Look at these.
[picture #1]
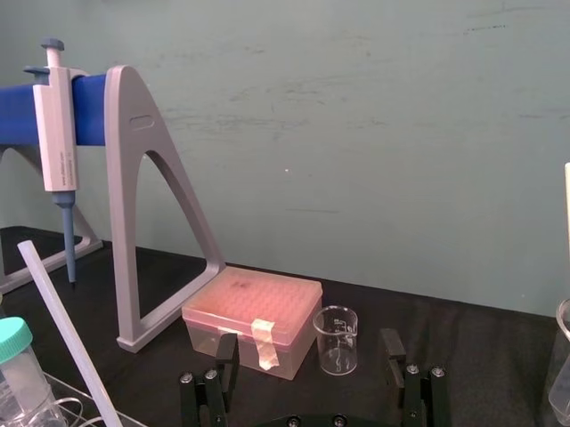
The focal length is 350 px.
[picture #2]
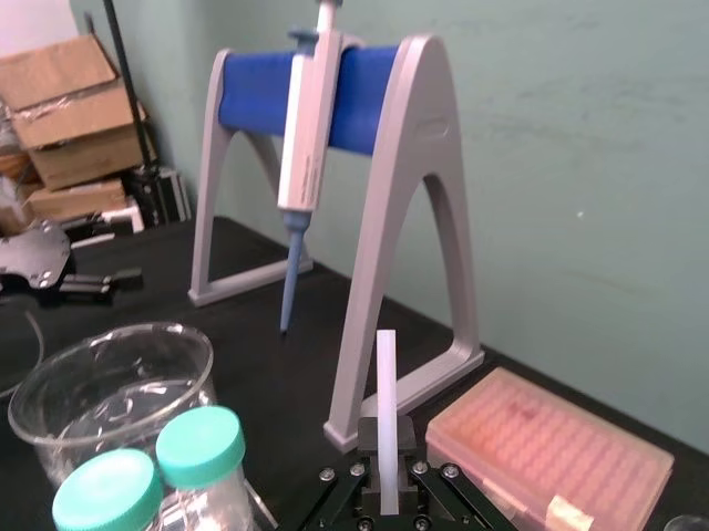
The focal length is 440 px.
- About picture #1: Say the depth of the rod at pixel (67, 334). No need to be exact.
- 6 inches
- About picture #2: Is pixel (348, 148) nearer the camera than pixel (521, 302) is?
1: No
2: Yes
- 2
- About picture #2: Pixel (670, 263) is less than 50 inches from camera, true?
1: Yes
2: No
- 1
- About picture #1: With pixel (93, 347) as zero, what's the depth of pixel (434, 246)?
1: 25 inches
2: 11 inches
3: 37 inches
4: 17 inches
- 2
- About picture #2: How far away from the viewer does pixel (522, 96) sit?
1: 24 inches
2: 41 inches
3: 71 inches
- 1
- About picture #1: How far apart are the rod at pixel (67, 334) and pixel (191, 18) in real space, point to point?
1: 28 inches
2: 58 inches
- 1
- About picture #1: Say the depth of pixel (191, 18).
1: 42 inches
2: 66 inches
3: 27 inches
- 3
